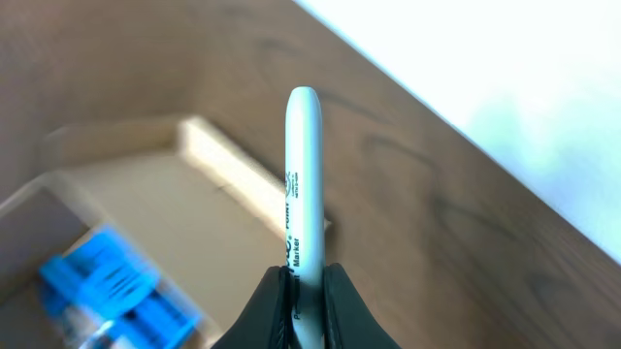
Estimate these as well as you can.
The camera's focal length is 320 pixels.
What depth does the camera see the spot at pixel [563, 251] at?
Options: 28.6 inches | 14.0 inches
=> 14.0 inches
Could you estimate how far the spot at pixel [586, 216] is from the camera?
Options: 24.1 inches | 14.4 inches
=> 14.4 inches
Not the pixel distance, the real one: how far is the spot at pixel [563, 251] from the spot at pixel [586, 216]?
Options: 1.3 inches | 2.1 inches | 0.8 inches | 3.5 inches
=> 2.1 inches
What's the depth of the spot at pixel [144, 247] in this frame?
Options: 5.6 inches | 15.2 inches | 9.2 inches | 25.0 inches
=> 9.2 inches
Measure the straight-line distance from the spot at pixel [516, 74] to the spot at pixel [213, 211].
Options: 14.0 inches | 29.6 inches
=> 14.0 inches
